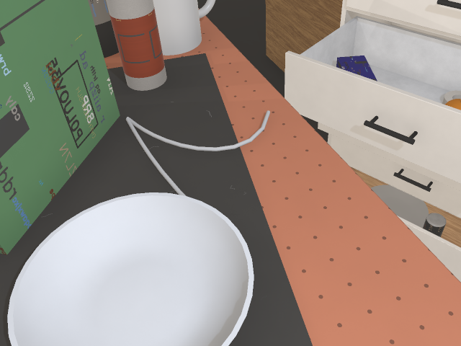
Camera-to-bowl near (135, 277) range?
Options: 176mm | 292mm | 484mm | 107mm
292mm
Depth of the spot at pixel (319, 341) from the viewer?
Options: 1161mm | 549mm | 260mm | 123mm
260mm
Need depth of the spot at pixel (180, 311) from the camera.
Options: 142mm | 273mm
273mm
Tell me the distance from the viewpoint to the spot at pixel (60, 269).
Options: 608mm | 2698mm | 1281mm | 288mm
288mm
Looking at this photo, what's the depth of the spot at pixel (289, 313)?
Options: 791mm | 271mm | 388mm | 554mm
271mm
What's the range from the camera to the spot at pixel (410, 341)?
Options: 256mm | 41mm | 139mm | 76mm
256mm
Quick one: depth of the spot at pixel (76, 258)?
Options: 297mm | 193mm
297mm
